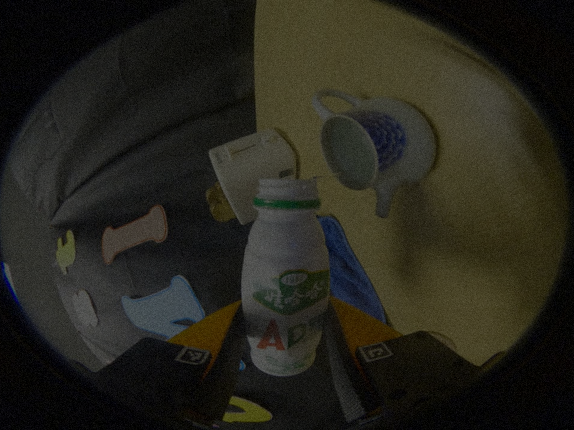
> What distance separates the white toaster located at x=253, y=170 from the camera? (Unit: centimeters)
38.8 cm
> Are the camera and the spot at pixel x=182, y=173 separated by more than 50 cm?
yes
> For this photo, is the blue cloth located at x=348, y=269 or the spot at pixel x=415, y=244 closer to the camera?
the spot at pixel x=415, y=244
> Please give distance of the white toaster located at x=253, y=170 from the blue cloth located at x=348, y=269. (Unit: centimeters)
30.6 cm
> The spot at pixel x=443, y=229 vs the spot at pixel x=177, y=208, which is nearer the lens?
the spot at pixel x=443, y=229
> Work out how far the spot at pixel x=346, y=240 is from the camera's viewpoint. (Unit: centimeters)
38.0 cm
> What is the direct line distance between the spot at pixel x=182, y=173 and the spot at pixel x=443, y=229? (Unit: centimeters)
75.2 cm
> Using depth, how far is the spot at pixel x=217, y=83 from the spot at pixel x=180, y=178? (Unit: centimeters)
41.7 cm
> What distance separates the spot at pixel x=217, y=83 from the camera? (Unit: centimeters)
48.7 cm
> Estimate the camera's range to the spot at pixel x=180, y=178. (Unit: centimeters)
62.0 cm
